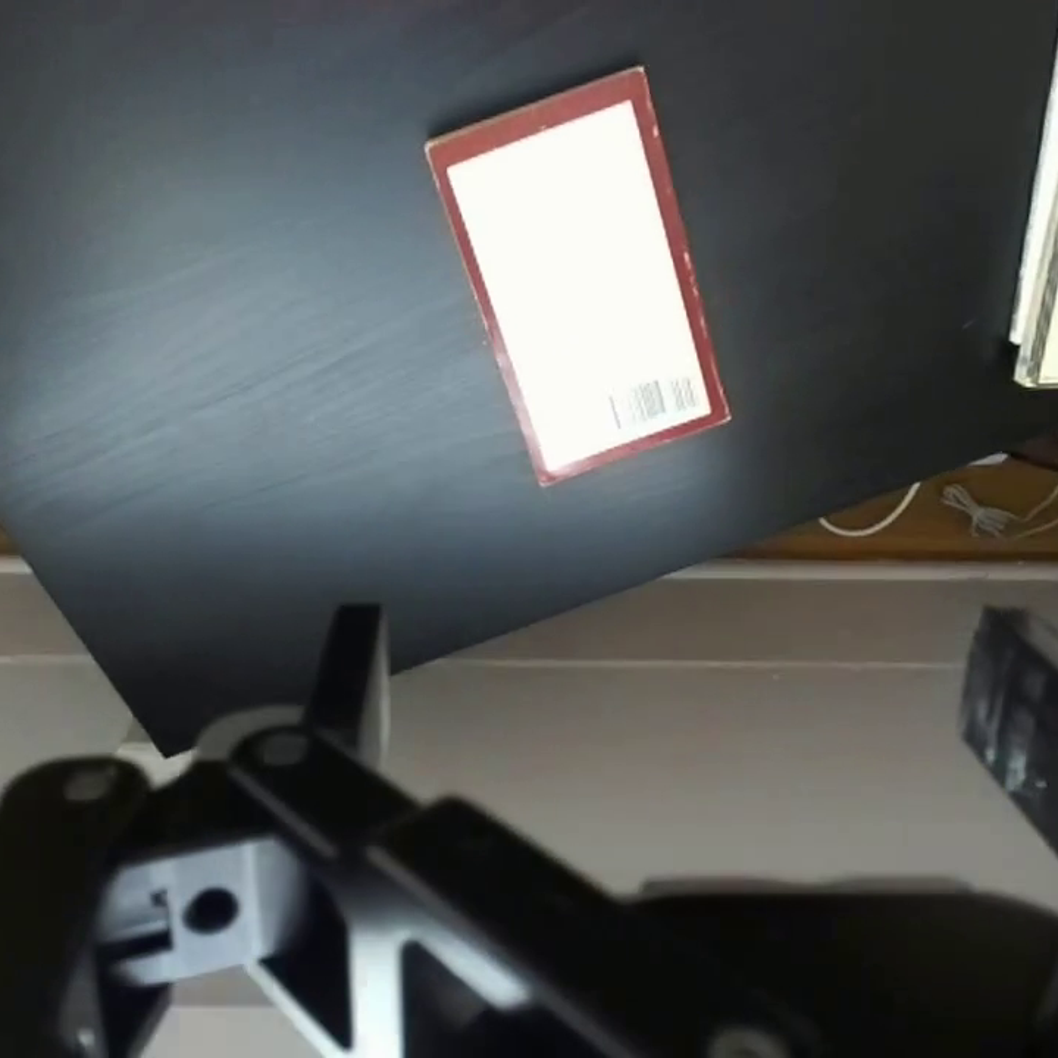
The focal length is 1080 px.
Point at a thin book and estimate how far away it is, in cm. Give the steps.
Location: (579, 281)
Endpoints: (532, 102), (649, 447)
Span in the image = √((649 - 532)² + (447 - 102)²) = 364 px
True span ≈ 18.8 cm
Depth = focal length · true span / span in the image = 1080 · 18.8 / 364 = 55.8 cm
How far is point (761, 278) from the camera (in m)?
0.548
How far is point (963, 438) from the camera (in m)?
0.588
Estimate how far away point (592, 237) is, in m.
0.539
